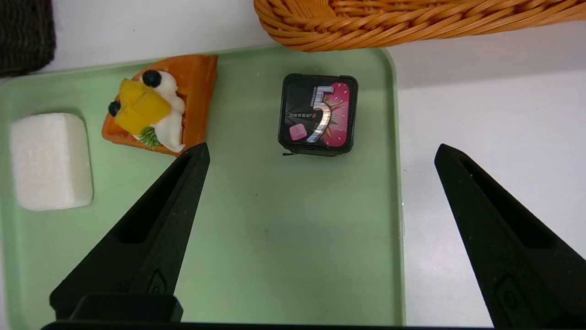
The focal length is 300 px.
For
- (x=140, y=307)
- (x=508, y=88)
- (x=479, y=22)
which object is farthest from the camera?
(x=508, y=88)

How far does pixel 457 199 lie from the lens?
0.11 m

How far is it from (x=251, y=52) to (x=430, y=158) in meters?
0.18

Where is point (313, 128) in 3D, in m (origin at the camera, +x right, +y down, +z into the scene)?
(0.010, -0.022, 0.163)

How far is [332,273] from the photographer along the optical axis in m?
0.25

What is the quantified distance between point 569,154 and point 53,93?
18.03 inches

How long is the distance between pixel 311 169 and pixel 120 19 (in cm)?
24.6

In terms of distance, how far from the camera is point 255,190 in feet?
0.86

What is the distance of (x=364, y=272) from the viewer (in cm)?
24.4

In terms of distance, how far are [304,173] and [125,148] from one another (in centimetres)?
17.6

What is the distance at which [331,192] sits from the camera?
0.25 metres

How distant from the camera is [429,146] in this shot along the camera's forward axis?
0.24m

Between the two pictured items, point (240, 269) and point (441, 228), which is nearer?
point (441, 228)

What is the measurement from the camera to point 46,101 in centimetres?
29.8

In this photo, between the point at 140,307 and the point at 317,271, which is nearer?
the point at 140,307

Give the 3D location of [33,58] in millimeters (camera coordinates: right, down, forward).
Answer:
(-245, -103, 276)

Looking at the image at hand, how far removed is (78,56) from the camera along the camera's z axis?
0.968 feet

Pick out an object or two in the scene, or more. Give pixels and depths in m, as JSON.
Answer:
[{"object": "tray", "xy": [274, 229], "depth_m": 0.257}, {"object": "dark box", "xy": [318, 115], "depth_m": 0.163}, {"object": "white bar", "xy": [48, 161], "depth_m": 0.264}, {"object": "orange waffle", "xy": [155, 107], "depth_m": 0.213}]
